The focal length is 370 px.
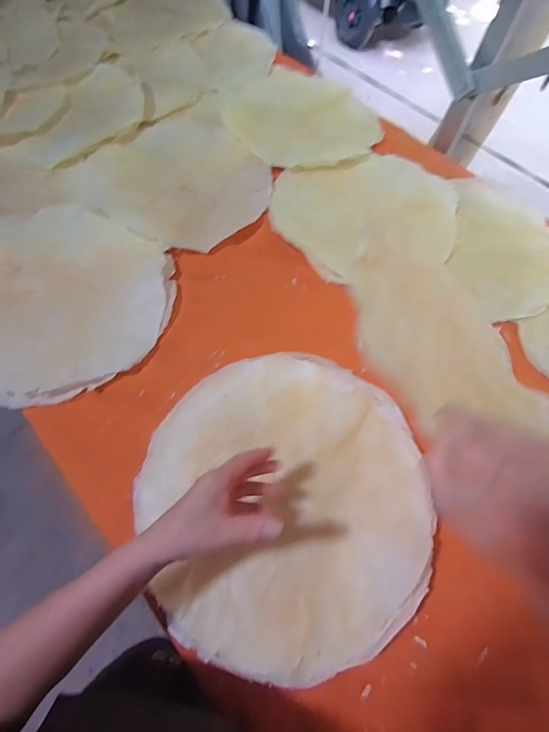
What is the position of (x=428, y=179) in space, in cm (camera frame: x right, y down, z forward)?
(32.5, -39.4, 78.0)

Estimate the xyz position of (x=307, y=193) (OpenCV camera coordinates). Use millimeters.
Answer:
(66, -342, 732)

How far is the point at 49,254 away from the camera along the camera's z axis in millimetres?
641

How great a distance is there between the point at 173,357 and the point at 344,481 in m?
0.317

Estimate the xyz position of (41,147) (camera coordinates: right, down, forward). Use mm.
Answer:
(-496, -466, 786)

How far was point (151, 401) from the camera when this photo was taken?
554 millimetres

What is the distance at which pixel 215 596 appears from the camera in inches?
16.87

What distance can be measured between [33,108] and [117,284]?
588mm

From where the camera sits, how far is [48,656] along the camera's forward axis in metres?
0.292

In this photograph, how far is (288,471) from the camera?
1.659 ft

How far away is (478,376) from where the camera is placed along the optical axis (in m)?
0.438

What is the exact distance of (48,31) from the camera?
3.186 feet

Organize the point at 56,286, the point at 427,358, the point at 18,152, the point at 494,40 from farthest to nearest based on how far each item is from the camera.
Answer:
1. the point at 18,152
2. the point at 494,40
3. the point at 56,286
4. the point at 427,358

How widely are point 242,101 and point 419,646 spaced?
3.494 ft

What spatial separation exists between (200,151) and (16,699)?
0.870 m

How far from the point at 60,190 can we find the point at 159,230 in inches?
9.49

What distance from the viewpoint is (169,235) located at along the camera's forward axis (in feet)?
2.200

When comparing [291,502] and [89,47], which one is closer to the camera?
[291,502]

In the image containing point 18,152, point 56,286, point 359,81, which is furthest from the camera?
point 359,81

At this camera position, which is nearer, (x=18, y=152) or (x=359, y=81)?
(x=18, y=152)

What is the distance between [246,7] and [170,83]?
0.584 m

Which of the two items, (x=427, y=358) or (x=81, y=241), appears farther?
(x=81, y=241)

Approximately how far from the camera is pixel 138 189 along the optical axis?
717mm
